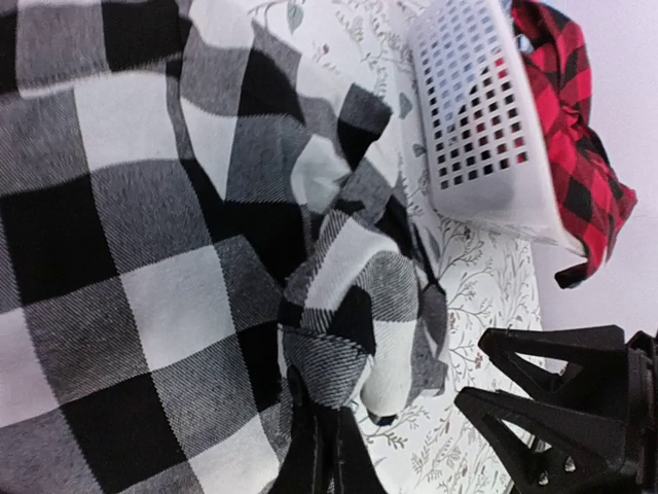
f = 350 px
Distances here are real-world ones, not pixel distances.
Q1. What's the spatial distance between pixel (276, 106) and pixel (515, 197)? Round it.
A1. about 0.15 m

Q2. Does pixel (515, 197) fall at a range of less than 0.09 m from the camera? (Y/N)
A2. N

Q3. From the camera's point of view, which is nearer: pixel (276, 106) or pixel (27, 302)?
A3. pixel (27, 302)

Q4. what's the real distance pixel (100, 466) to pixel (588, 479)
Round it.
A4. about 0.19 m

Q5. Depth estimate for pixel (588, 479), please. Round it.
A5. about 0.09 m

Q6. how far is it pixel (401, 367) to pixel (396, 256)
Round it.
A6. about 0.04 m

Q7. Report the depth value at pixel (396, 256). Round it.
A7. about 0.11 m

